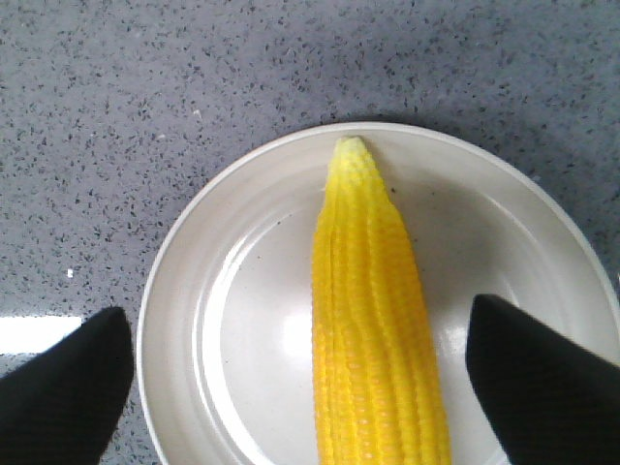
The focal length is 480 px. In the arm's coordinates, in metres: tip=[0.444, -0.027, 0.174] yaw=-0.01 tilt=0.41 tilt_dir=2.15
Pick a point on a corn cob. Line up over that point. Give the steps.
Corn cob: at (380, 414)
Spot straight below the gripper: (334, 285)
Offset right in the picture ≈ 0.017 m
Offset up in the picture ≈ -0.042 m
Picture right, in the arm's axes = (cos(yaw), sin(yaw)) = (cos(-0.01), sin(-0.01)) = (1.000, -0.010)
Picture up, in the arm's axes = (-sin(yaw), cos(yaw)) = (0.010, 1.000)
Move = offset right × picture right + offset up × picture up = 0.017 × (1.000, -0.010) + (-0.042) × (0.010, 1.000) = (0.017, -0.042) m
New position = tip + move = (0.444, -0.027) + (0.017, -0.042) = (0.461, -0.069) m
Length of the move = √(0.017² + (-0.042)²) = 0.045 m
Lined up already (within 0.02 m)? 0.045 ≥ 0.02, so no
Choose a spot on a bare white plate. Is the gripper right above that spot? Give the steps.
Bare white plate: at (225, 349)
Spot straight below the gripper: (334, 285)
Offset right in the picture ≈ -0.056 m
Offset up in the picture ≈ -0.039 m
Picture right, in the arm's axes = (cos(yaw), sin(yaw)) = (cos(-0.01), sin(-0.01)) = (1.000, -0.010)
Picture up, in the arm's axes = (-sin(yaw), cos(yaw)) = (0.010, 1.000)
Move = offset right × picture right + offset up × picture up = -0.056 × (1.000, -0.010) + (-0.039) × (0.010, 1.000) = (-0.056, -0.038) m
New position = tip + move = (0.444, -0.027) + (-0.056, -0.038) = (0.388, -0.065) m
Length of the move = √((-0.056)² + (-0.038)²) = 0.068 m
Lined up (within 0.02 m)? 0.068 ≥ 0.02, so no
